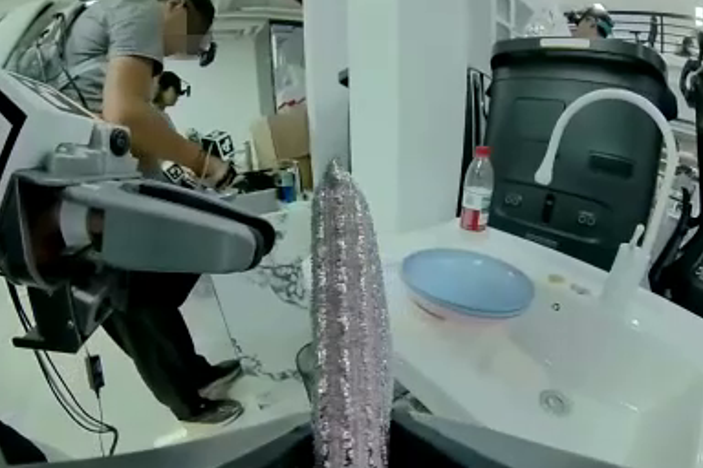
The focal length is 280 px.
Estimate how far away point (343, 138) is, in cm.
145.3
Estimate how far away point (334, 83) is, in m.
1.309
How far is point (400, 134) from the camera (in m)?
0.597
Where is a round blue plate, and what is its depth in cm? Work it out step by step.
Position in the image: (469, 284)
Opposite edges: (402, 278), (534, 290)
Apparent size = sqrt((534 - 402)**2 + (290 - 278)**2) = 133 px
Real size ~ 24.6 cm
Distance = focal length * real size / apparent size = 280 * 24.6 / 133 = 51.8 cm
